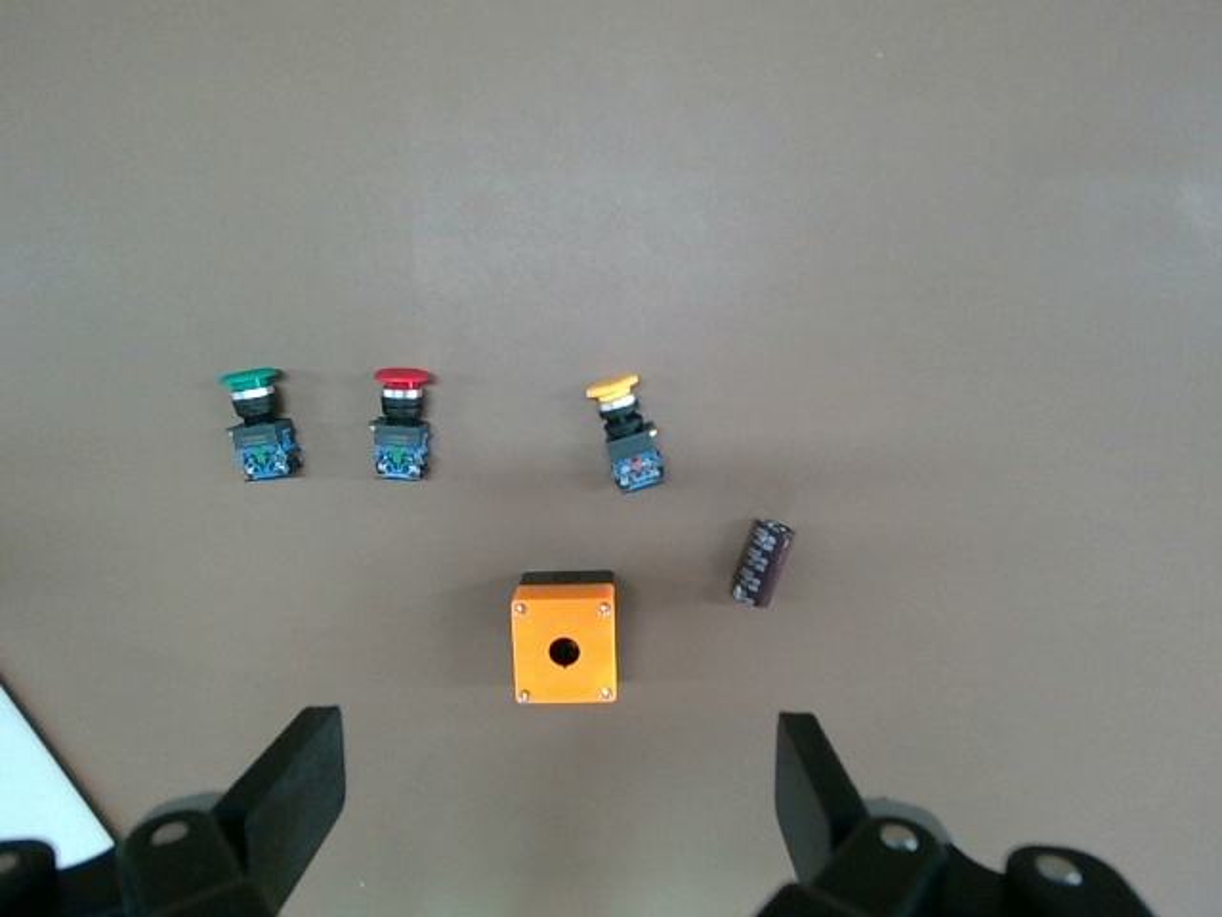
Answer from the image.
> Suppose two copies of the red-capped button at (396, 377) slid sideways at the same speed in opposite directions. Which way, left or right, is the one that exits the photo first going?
left
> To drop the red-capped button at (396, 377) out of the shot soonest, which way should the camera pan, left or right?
right
